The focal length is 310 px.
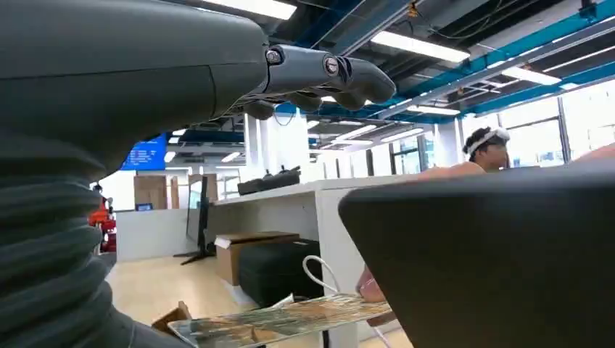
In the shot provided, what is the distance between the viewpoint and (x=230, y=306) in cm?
67.7

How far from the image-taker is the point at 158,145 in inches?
188.42
